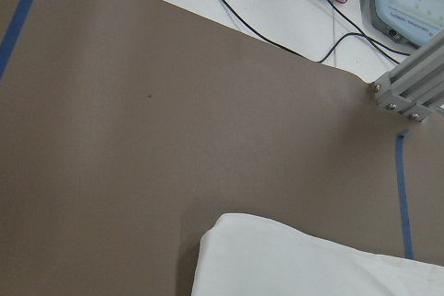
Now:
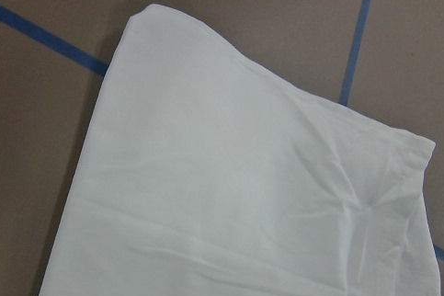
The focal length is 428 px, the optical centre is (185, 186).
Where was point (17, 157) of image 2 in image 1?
out of view
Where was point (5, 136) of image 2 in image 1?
out of view
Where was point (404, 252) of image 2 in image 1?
out of view
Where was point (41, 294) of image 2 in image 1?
out of view
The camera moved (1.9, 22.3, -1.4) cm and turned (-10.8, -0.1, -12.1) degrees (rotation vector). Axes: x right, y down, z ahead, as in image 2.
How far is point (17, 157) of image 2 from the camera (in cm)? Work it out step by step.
Same point in image 1: out of view, so can't triangulate
Estimated depth ~ 27.2 cm
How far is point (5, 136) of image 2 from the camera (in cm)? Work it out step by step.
Same point in image 1: out of view, so can't triangulate
Estimated depth ~ 27.1 cm
